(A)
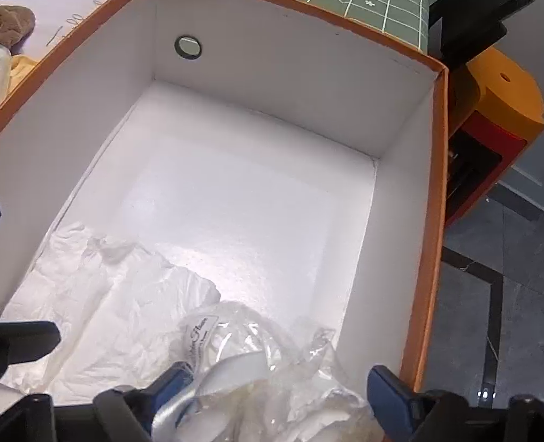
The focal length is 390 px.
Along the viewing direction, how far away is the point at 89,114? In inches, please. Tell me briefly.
Somewhere near 9.8 inches.

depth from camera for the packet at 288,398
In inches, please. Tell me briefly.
It's about 4.6 inches away.

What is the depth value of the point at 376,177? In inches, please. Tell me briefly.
That's 12.8 inches.

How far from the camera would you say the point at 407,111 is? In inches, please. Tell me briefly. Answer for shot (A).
Roughly 11.0 inches.

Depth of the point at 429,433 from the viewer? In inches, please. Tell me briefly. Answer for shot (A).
It's 2.7 inches away.

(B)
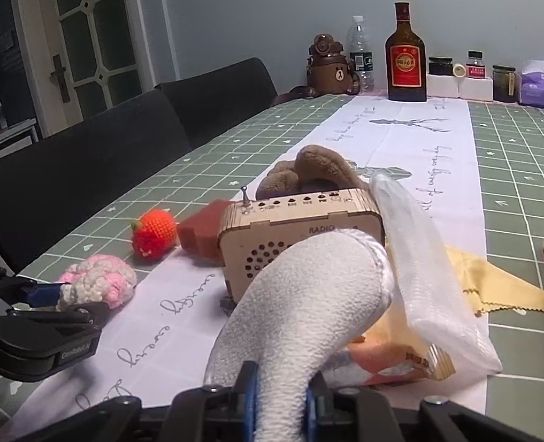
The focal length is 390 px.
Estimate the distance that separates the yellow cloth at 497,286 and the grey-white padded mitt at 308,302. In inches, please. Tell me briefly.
Somewhere around 8.7 inches.

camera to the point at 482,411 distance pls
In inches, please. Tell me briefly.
7.3 inches from the camera.

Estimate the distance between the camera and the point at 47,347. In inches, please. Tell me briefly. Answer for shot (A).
Maybe 4.7 inches.

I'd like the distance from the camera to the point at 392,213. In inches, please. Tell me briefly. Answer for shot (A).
It's roughly 9.7 inches from the lens.

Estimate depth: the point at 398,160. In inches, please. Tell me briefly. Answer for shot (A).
10.9 inches.

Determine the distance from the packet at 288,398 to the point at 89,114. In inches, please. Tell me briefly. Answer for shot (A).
Roughly 8.9 inches.

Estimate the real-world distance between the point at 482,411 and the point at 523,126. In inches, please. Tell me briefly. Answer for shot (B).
It comes to 28.2 inches.

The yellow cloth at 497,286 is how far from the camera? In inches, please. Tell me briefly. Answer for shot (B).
Looks like 10.9 inches.

